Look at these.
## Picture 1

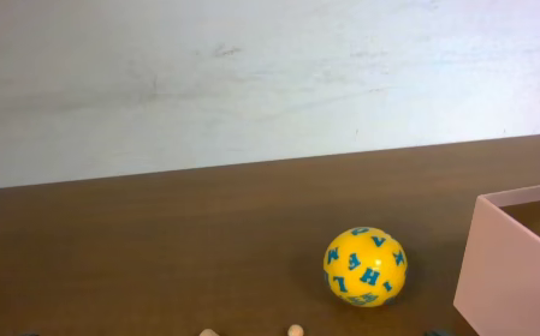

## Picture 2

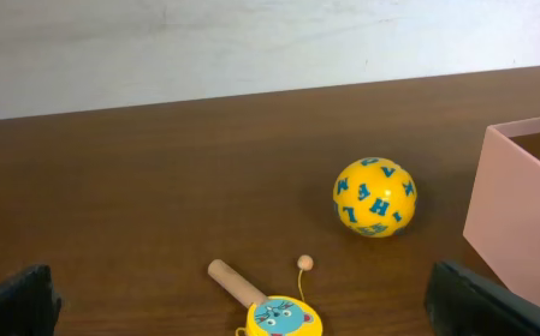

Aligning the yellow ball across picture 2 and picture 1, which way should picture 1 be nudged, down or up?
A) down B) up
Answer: B
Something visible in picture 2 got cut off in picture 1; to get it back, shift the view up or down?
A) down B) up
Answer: A
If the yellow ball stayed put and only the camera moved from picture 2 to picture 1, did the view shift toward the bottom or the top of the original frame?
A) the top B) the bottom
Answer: A
